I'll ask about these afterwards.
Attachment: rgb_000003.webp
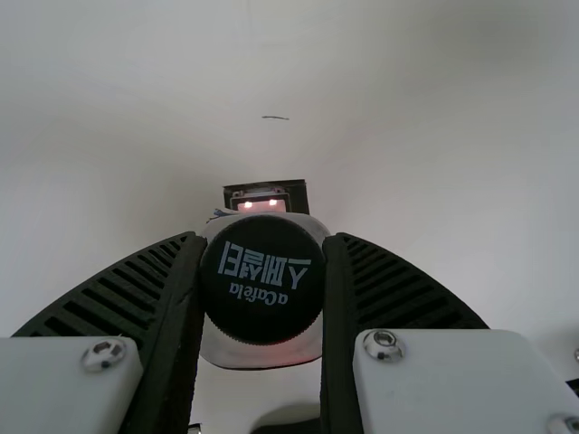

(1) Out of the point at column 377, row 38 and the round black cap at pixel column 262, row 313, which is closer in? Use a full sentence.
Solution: Out of the point at column 377, row 38 and the round black cap at pixel column 262, row 313, closest to the camera is the round black cap at pixel column 262, row 313.
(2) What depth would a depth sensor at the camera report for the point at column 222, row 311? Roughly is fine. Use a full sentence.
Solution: The camera depth at the point at column 222, row 311 is 4 inches.
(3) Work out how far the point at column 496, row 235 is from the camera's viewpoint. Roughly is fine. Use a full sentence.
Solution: The point at column 496, row 235 is at a depth of 13 inches.
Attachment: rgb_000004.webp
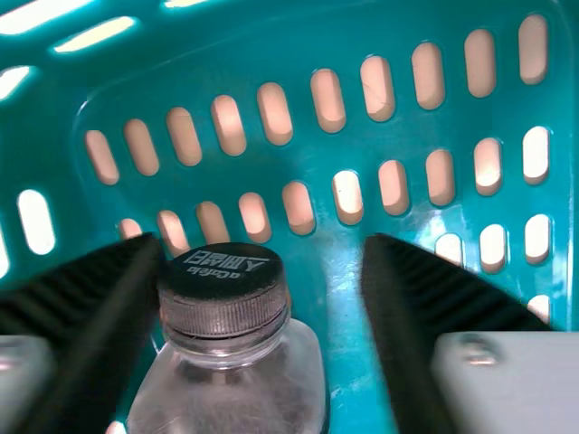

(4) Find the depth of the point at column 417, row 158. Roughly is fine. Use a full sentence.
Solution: The range from the camera to the point at column 417, row 158 is 5 inches.
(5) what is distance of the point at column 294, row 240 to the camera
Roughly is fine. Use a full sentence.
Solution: The camera is separated from the point at column 294, row 240 by 6 inches.
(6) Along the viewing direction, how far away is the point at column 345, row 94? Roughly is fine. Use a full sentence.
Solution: As far as I can tell, the point at column 345, row 94 is 5 inches from the camera.
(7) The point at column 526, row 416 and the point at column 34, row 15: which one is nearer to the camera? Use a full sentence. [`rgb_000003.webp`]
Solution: Of the point at column 526, row 416 and the point at column 34, row 15, the camera is closer to the point at column 526, row 416.
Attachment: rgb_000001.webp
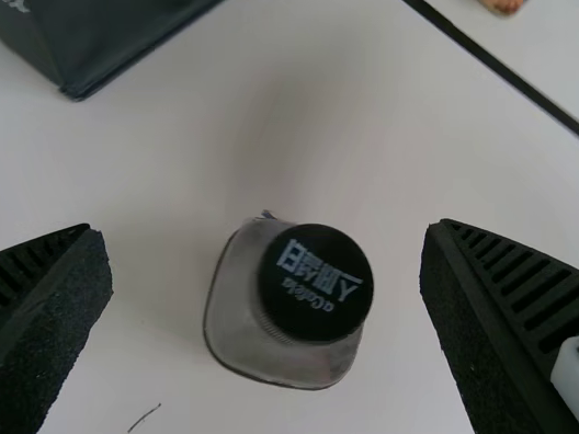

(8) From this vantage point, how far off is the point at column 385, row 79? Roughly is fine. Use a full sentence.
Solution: The range from the camera to the point at column 385, row 79 is 14 inches.
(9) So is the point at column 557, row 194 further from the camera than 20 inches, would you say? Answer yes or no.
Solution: no
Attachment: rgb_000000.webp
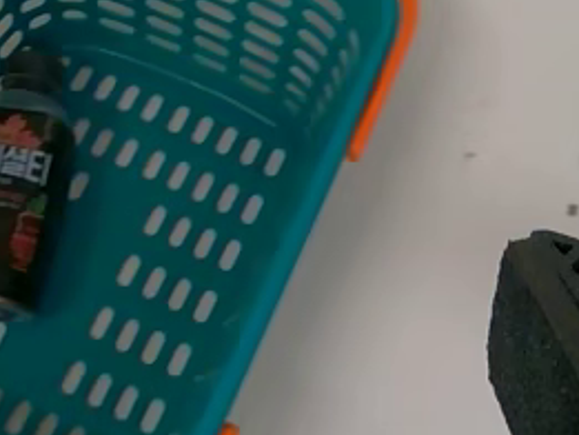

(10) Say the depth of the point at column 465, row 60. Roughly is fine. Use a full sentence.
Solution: Relative to the camera, the point at column 465, row 60 sits at a depth of 18 inches.
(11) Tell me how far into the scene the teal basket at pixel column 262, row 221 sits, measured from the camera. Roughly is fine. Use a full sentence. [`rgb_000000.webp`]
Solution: The teal basket at pixel column 262, row 221 is at a depth of 23 inches.
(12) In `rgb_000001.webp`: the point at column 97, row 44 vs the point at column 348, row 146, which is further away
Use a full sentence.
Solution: Measured from the camera, the farther of the point at column 97, row 44 and the point at column 348, row 146 is the point at column 348, row 146.
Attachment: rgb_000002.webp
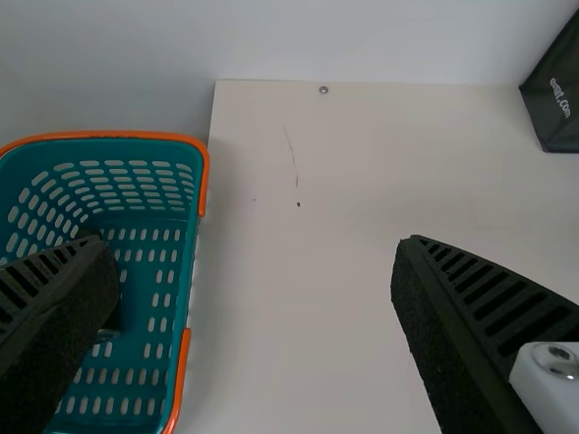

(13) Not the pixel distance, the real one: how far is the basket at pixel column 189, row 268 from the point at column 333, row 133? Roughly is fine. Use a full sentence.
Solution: Going straight from the basket at pixel column 189, row 268 to the point at column 333, row 133 covers 11 inches.
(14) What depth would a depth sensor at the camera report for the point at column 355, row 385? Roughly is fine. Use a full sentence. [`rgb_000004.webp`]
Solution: Seen from the camera, the point at column 355, row 385 lies at a depth of 7 inches.
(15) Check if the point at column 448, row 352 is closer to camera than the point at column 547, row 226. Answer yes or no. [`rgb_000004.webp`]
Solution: yes
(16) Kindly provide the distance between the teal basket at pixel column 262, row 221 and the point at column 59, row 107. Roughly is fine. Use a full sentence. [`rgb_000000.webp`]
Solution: A string stretched from the teal basket at pixel column 262, row 221 to the point at column 59, row 107 would measure 6 inches.
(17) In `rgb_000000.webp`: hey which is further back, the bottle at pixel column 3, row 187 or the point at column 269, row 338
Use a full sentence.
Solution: Between the bottle at pixel column 3, row 187 and the point at column 269, row 338, the greater distance from the camera belongs to the bottle at pixel column 3, row 187.
